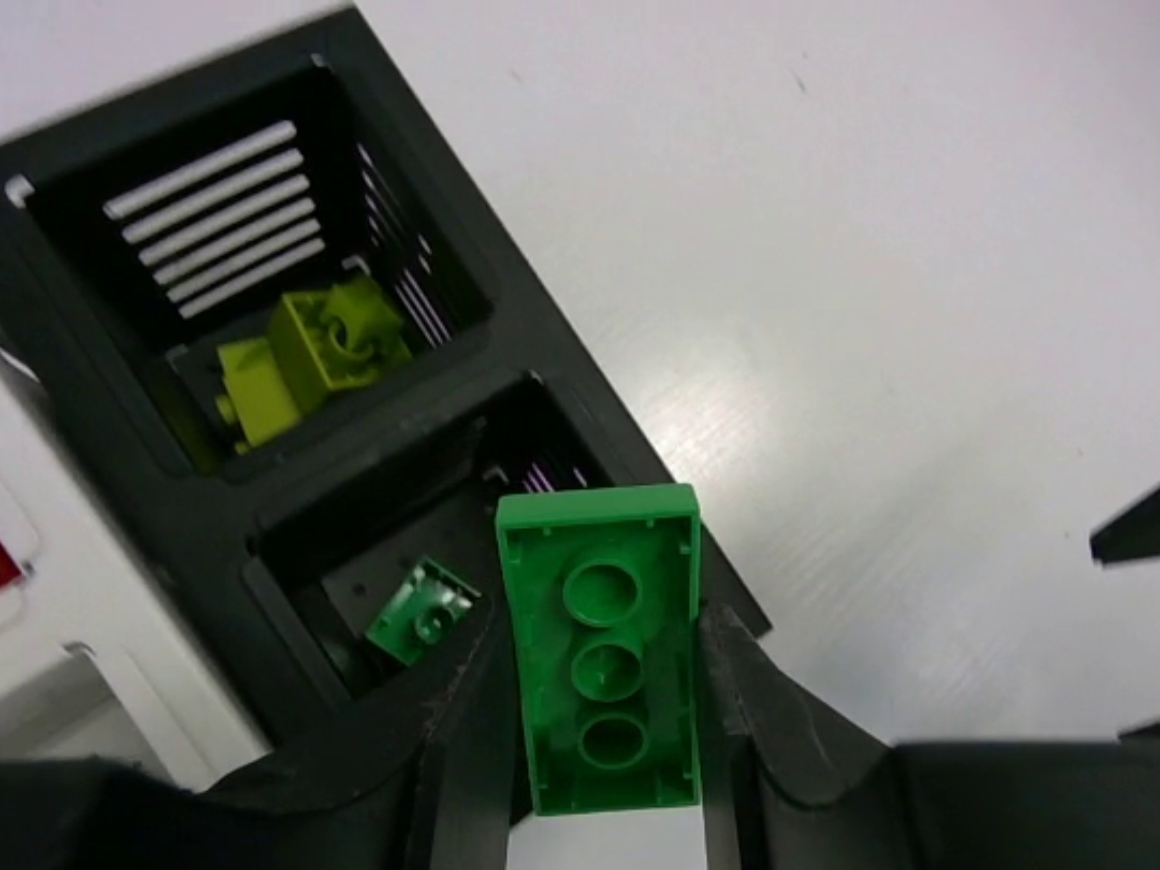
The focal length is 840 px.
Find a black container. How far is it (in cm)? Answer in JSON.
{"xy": [132, 237], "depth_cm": 21.4}
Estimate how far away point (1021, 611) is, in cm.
38.1
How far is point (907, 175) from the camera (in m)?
0.404
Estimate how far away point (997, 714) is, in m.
0.369
